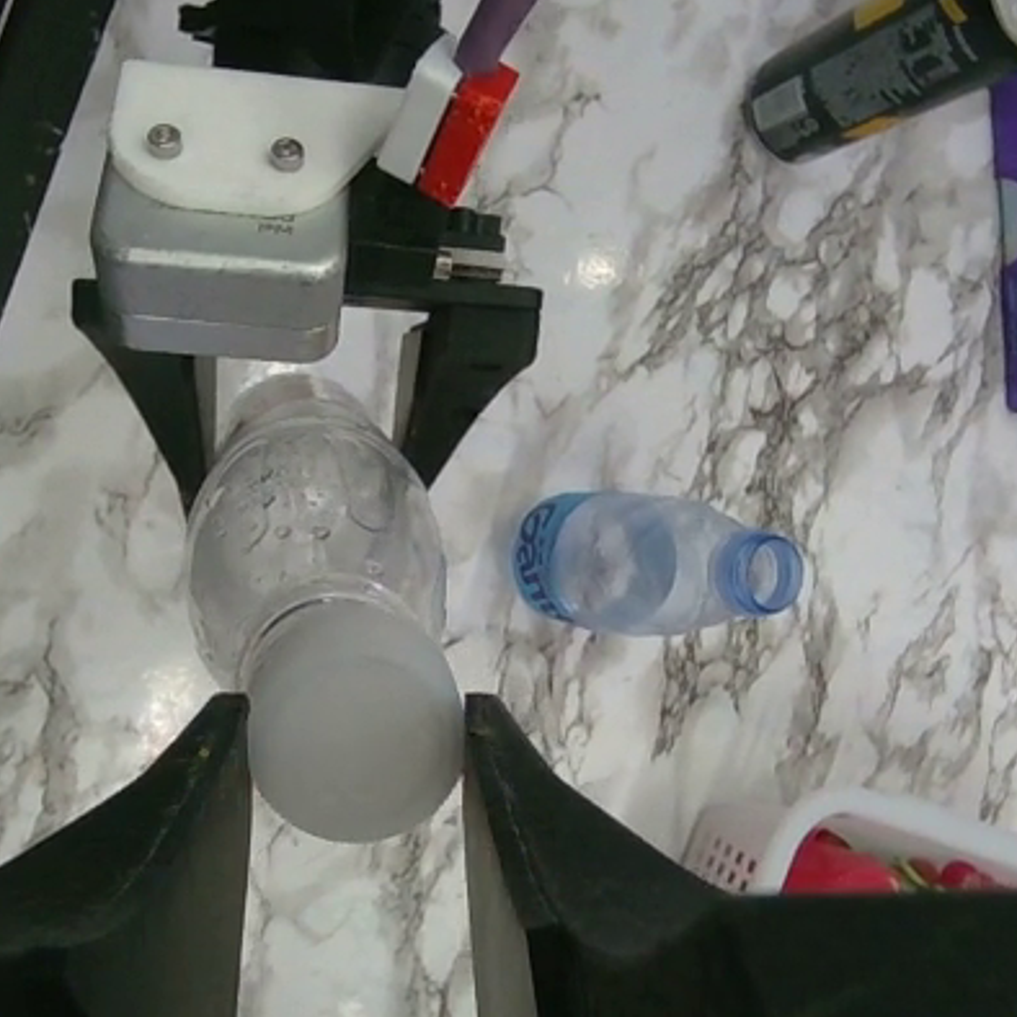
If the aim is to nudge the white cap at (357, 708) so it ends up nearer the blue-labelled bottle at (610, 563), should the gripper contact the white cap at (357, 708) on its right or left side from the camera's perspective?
left
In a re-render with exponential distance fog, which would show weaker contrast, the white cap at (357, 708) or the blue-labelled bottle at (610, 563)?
the blue-labelled bottle
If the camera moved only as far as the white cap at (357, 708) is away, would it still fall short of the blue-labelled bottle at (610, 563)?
yes
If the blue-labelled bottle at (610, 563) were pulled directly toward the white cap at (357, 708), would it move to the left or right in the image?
left
